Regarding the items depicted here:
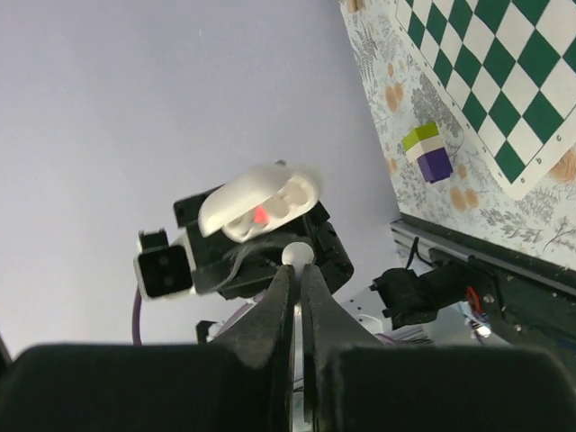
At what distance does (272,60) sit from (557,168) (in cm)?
63.8

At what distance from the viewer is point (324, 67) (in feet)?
2.812

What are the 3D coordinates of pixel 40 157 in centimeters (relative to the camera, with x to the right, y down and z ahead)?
(-51.4, -12.2, 82.5)

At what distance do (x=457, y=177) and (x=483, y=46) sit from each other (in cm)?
19.3

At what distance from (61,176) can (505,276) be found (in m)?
0.851

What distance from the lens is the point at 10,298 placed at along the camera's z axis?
0.862 meters

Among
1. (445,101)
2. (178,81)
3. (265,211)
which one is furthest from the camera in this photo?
(178,81)

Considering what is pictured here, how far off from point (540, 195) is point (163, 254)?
0.376 meters

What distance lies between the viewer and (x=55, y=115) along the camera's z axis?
81.6 centimetres

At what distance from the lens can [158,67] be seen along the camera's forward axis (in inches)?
32.38

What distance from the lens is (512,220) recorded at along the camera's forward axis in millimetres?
449

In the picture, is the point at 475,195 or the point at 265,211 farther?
the point at 475,195

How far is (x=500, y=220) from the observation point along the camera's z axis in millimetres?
474

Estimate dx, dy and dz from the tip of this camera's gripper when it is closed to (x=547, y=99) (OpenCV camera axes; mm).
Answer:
(228, -124, 189)

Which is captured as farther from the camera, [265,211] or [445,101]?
[445,101]

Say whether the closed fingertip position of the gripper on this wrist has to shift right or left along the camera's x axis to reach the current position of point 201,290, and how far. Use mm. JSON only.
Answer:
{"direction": "left", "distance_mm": 73}

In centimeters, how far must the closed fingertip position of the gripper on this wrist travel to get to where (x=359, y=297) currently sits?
47.7

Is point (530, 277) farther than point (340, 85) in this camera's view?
No

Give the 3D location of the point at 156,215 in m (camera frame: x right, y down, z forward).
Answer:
(-0.289, -0.001, 0.867)

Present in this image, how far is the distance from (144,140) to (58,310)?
0.424m

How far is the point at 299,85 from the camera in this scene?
0.857m

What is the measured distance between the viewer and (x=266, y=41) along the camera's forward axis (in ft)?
2.747

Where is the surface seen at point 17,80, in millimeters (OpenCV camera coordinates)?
(-544, -272, 799)

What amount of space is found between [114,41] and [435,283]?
0.773 m

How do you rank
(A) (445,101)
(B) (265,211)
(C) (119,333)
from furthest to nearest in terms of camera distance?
1. (C) (119,333)
2. (A) (445,101)
3. (B) (265,211)

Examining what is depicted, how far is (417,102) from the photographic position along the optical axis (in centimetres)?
58.4

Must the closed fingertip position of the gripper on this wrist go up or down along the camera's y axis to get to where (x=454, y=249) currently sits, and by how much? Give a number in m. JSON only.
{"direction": "down", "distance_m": 0.035}
